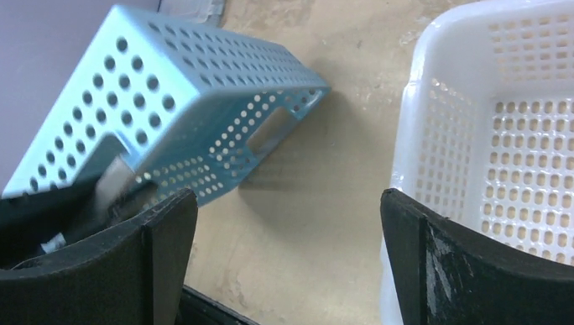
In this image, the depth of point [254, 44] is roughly 34.7 cm.
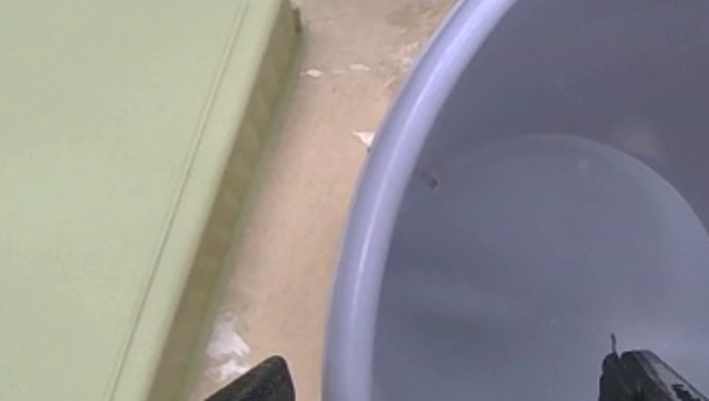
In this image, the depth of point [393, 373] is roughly 43.8 cm.
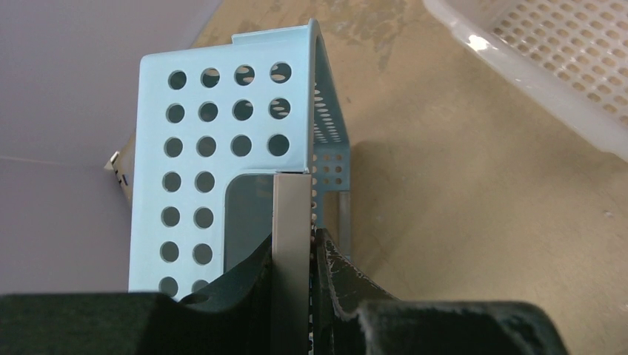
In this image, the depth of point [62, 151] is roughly 65.0 cm.
